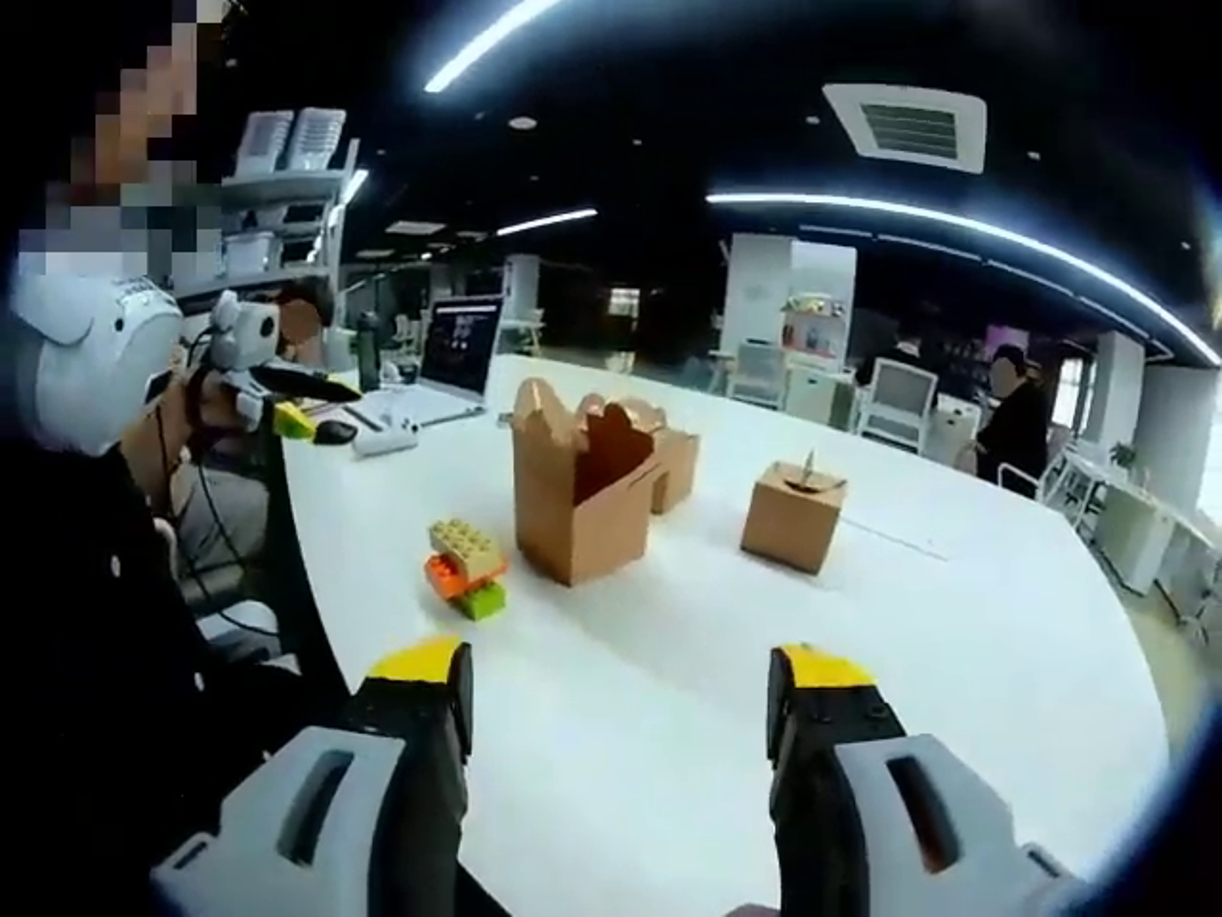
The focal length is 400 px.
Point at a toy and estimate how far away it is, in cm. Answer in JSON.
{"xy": [468, 562], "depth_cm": 27.5}
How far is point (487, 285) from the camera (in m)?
5.354
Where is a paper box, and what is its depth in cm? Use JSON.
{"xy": [587, 469], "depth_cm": 41.4}
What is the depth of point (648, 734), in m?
0.211
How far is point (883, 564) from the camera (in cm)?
40.1
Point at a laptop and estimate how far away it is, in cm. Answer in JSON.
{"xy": [461, 342], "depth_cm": 90.2}
